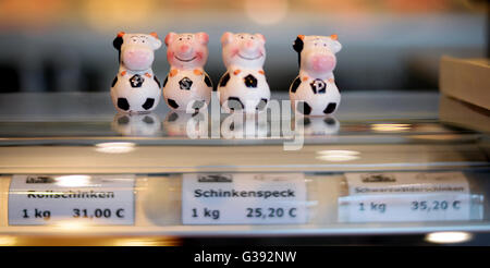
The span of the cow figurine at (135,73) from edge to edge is 0.026 m.
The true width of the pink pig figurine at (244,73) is 0.026 m.
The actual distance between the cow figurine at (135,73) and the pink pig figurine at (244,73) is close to 0.075 m.
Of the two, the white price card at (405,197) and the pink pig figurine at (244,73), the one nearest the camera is the white price card.
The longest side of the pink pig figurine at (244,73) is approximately 0.052 m.
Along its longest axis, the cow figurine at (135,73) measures 0.052 m.
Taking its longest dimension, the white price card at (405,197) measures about 0.072 m.
